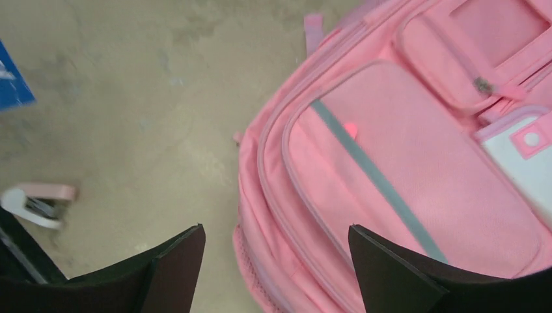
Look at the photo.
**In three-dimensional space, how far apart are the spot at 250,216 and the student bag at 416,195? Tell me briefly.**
Just about 0.139 meters.

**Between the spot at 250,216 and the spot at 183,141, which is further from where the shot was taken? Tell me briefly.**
the spot at 183,141

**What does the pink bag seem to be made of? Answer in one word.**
Fabric

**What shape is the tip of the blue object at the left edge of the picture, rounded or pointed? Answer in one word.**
Pointed

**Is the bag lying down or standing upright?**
Lying down

